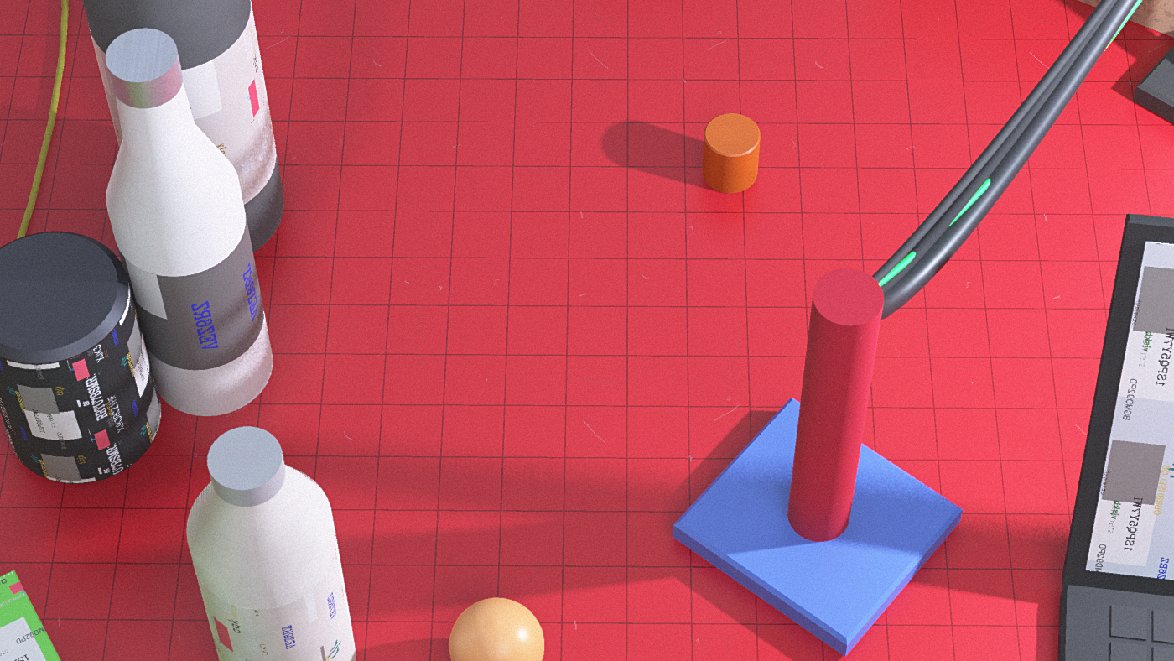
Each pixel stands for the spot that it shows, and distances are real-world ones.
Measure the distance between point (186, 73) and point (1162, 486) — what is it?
0.48 meters

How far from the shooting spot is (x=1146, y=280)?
107.0cm

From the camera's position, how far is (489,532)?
1182mm

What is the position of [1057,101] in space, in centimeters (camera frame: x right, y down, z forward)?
(20.8, -10.1, 110.5)

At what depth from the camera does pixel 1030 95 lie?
108.4 cm

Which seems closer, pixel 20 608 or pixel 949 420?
pixel 20 608

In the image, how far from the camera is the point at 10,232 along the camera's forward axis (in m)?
1.29

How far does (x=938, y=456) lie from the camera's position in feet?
3.95

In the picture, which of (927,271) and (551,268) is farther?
(551,268)

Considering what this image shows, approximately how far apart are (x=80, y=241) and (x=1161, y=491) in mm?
502

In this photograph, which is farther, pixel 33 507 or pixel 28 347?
pixel 33 507

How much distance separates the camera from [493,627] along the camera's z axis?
1105mm

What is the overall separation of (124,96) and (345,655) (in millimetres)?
267

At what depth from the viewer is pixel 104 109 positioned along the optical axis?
1.33m

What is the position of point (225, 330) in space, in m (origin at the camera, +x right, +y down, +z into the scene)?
(-0.169, 0.000, 1.170)

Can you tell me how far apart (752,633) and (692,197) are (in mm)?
255

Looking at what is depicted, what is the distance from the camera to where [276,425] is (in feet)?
4.00
